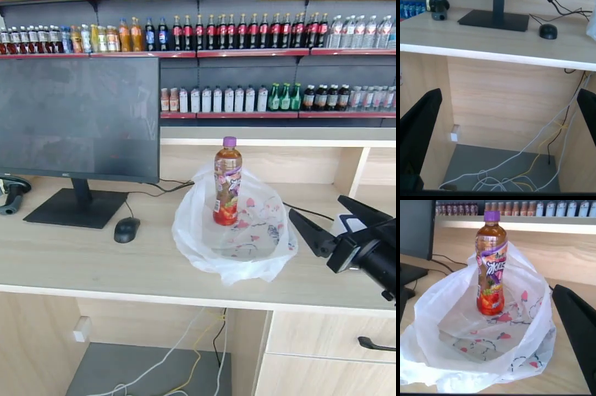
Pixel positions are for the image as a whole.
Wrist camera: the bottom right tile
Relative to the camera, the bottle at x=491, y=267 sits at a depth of 36.9 cm.
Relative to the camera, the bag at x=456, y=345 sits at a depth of 34.0 cm.
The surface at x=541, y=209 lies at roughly 176.1 cm from the camera.
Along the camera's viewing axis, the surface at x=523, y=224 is 47.1 cm out.
